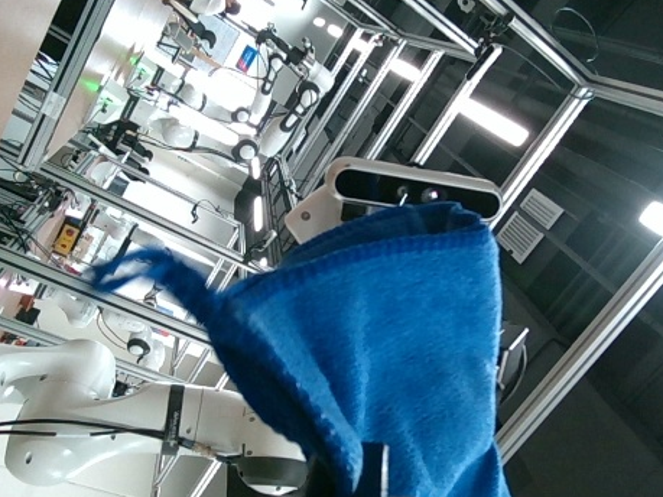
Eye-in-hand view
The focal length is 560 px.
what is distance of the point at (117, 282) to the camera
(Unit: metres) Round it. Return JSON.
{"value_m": 0.14}
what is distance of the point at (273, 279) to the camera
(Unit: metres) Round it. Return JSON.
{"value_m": 0.13}
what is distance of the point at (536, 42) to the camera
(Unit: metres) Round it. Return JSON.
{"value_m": 1.35}
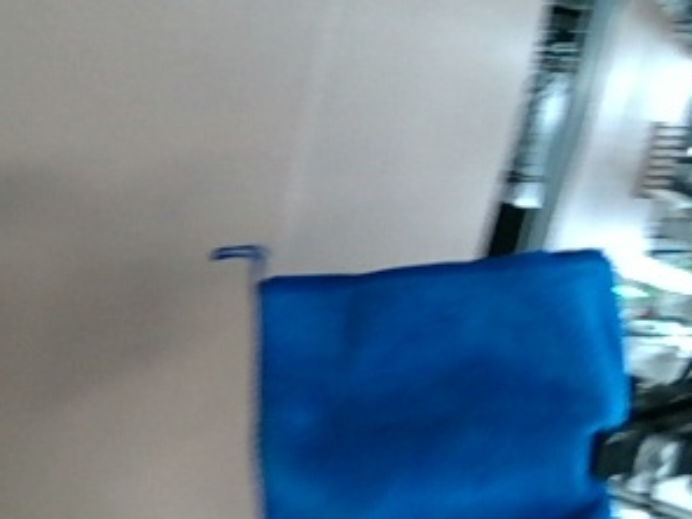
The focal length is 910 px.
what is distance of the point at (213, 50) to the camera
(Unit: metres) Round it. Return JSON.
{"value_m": 0.68}
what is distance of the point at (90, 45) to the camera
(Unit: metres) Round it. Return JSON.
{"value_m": 0.56}
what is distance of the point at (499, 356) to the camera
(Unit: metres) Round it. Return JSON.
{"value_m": 0.41}
